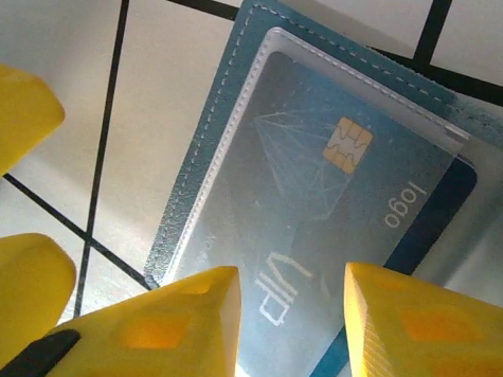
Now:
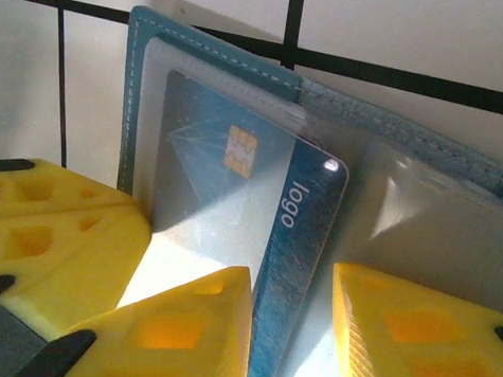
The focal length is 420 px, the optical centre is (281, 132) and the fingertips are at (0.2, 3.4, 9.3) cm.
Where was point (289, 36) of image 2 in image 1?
[422, 50]
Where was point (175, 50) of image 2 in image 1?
[286, 34]
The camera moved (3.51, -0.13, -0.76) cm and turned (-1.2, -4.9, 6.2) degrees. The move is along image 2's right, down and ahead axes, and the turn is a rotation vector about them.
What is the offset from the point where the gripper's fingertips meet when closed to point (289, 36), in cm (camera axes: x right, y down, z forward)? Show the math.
In image 1: (422, 50)
Lens distortion: small
Corrected for the turn = (422, 50) rotated by (1.2, 4.9, -6.2) degrees = (453, 21)
Disparity in x = 453 - 289 = 164 px
Pixels from centre = 453 - 281 = 172 px
Depth = (focal length * move right - pixels from centre * move ahead) / disparity = (420 * 3.51 - 172 * (-0.76)) / 164 = (1474.2 - (-130.72)) / 164 = 1604.92 / 164 = 9.8 cm
Right of the camera = (x - centre x) * depth / focal length = (289 - 281) * 9.8 / 420 = 0.2 cm
Down from the camera = (y - centre y) * depth / focal length = (36 - 132) * 9.8 / 420 = -2.2 cm
From the fingertips = (right, down, depth) - fingertips = (0.2, -2.2, 9.8) - (0.2, 3.4, 9.3) = (0.0, -5.6, 0.5) cm
Is that point where the fingertips would close? no
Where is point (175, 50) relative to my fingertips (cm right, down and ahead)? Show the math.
In image 1: (286, 34)
Lens distortion: small
Corrected for the turn = (286, 34) rotated by (1.2, 4.9, -6.2) degrees = (311, 22)
Disparity in x = 311 - 175 = 136 px
Pixels from centre = 311 - 281 = 30 px
Depth = (focal length * move right - pixels from centre * move ahead) / disparity = (420 * 3.51 - 30 * (-0.76)) / 136 = (1474.2 - (-22.8)) / 136 = 1497 / 136 = 11.0 cm
Right of the camera = (x - centre x) * depth / focal length = (175 - 281) * 11.0 / 420 = -2.8 cm
Down from the camera = (y - centre y) * depth / focal length = (50 - 132) * 11.0 / 420 = -2.1 cm
From the fingertips = (right, down, depth) - fingertips = (-2.8, -2.1, 11.0) - (0.2, 3.4, 9.3) = (-3.0, -5.5, 1.7) cm
Is that point where the fingertips would close? no
